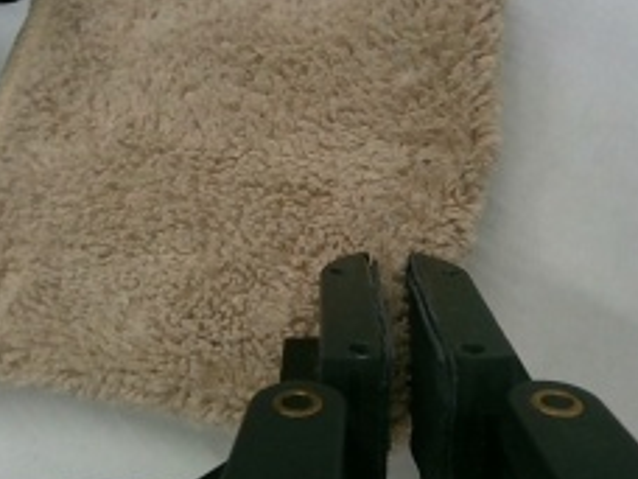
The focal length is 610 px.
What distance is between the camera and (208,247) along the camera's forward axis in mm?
122

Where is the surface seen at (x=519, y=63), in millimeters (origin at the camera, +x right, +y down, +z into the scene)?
(48, -42, 145)

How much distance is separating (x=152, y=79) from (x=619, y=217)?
0.12m

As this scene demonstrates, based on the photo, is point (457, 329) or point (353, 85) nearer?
point (457, 329)

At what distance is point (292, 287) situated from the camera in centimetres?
10.9

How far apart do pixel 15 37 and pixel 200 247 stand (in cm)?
11.0

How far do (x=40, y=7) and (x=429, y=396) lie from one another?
0.17 metres

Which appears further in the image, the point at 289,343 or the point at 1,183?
the point at 1,183

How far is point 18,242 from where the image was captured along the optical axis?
141 mm

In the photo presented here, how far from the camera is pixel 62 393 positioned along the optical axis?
0.394 ft

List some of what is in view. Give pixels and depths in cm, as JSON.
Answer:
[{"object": "towel", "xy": [233, 166], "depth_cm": 13.3}]

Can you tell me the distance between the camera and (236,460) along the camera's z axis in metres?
0.06

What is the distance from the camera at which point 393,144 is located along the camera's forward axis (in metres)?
0.12

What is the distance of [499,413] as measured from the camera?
0.07m

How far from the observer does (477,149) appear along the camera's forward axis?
0.381ft

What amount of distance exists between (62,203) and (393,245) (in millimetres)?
82

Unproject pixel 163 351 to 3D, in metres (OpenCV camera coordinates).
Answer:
(-0.028, 0.020, 0.110)

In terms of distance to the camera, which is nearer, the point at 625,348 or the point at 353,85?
the point at 625,348
